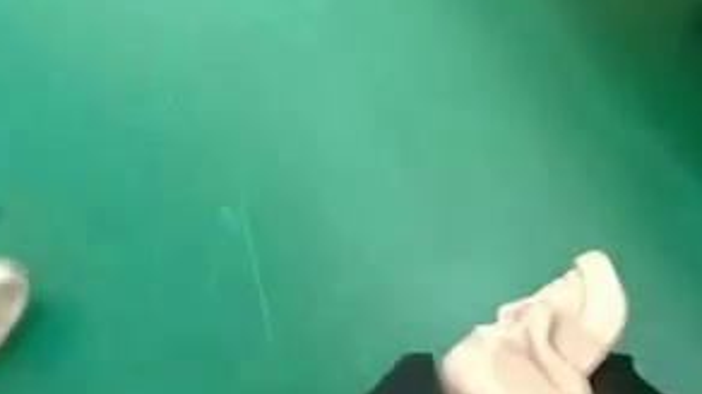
**Question:** Give me the range from the camera to the spot at (x=450, y=128). Answer in a sentence.
**Answer:** The spot at (x=450, y=128) sits 11.8 centimetres from the camera.

**Question:** Depth reading at the spot at (x=640, y=181)? Answer in a sentence.
**Answer:** The spot at (x=640, y=181) is at a depth of 11.1 centimetres.

**Question:** Can you tell how far the spot at (x=296, y=241) is from the camera? Answer in a sentence.
**Answer:** The camera depth at the spot at (x=296, y=241) is 11.3 centimetres.

**Question:** Say whether the spot at (x=674, y=205) is located less than 20 centimetres from the camera that shot this. (yes/no)
**Answer:** yes

**Question:** depth of the spot at (x=248, y=128)
Answer in a sentence.
**Answer:** The z-distance from the camera to the spot at (x=248, y=128) is 12.1 centimetres.

**Question:** If you measured straight from the spot at (x=357, y=366) to the spot at (x=296, y=241) with a ruler, what would you get? Answer in a sentence.
**Answer:** The distance of the spot at (x=357, y=366) from the spot at (x=296, y=241) is about 2.0 centimetres.

**Question:** what is distance of the spot at (x=599, y=159) to the camera
Answer in a sentence.
**Answer:** The spot at (x=599, y=159) is at a depth of 11.3 centimetres.

